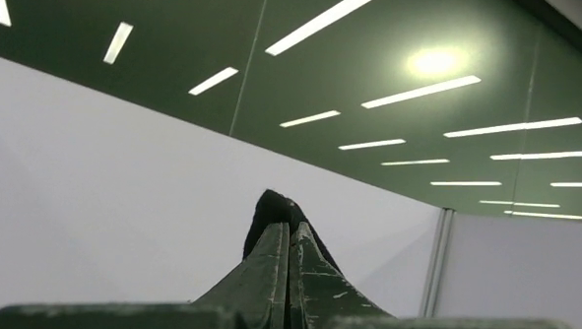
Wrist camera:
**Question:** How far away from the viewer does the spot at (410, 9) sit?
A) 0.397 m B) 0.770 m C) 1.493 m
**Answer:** C)

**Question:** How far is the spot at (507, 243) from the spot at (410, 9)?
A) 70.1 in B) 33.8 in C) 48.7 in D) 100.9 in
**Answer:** B)

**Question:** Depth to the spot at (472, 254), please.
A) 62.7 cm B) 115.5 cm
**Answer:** B)

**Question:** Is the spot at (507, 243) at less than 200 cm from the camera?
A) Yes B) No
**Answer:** A)

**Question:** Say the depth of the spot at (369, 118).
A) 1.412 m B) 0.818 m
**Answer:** A)

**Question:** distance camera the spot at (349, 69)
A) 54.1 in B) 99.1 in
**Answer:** A)

